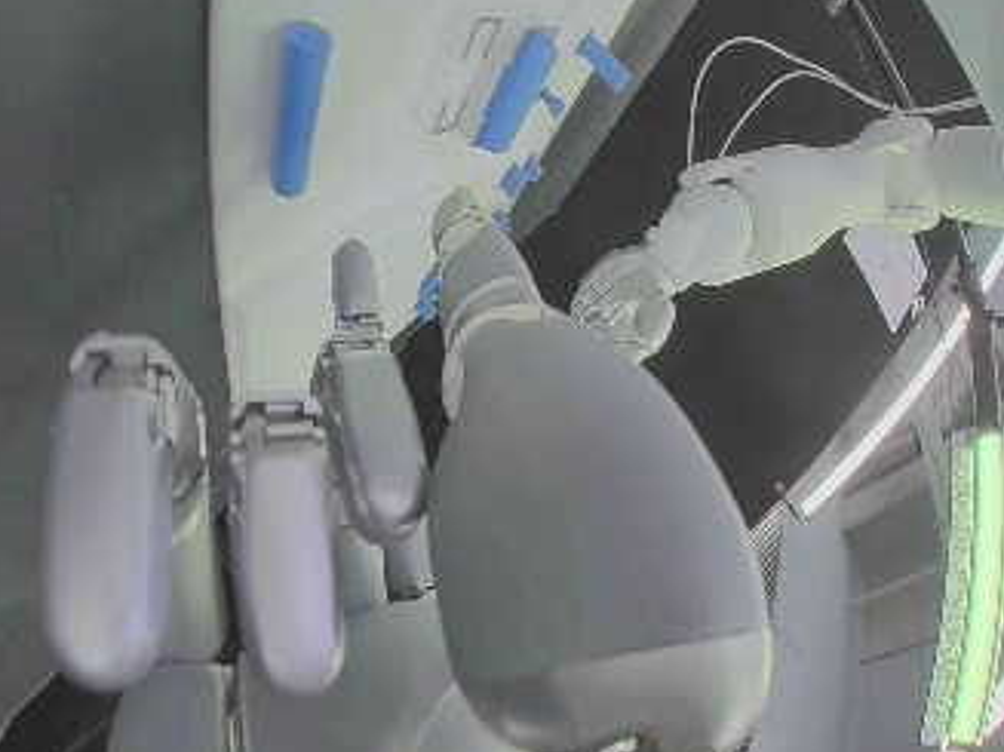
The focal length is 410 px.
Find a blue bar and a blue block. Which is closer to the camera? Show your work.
Blue bar: pixel (305, 47), depth ≈ 10.4 cm
Blue block: pixel (591, 47), depth ≈ 27.3 cm
Comparison: 10.4 < 27.3
Closer: blue bar
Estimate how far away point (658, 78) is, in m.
0.668
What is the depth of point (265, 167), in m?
0.140
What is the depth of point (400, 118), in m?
0.189
